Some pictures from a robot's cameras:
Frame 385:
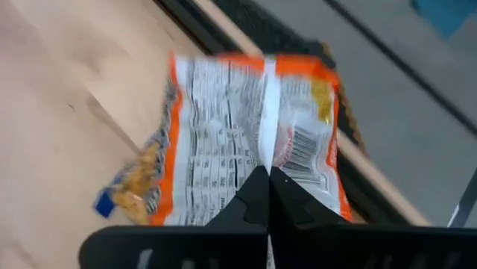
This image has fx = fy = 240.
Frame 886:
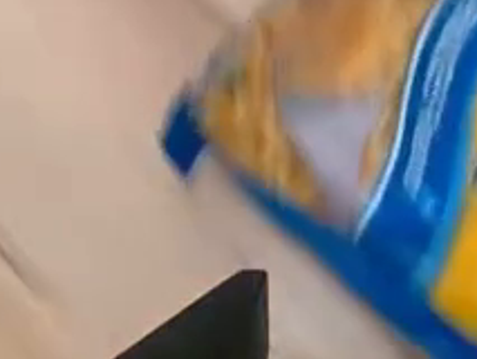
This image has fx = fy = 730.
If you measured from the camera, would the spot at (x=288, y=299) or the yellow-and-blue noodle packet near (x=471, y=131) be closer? The yellow-and-blue noodle packet near (x=471, y=131)
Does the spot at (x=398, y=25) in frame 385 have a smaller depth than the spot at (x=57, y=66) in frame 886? No
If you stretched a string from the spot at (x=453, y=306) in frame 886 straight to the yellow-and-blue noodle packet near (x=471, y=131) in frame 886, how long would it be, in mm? Approximately 43 millimeters
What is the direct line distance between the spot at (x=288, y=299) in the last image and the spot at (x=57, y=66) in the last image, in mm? Approximately 103 millimeters
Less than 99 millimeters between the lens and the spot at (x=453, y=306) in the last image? No
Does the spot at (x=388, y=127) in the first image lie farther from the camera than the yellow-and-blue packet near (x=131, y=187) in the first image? Yes
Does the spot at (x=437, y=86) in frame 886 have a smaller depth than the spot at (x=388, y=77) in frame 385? Yes
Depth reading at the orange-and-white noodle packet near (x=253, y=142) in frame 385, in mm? Approximately 121 millimeters
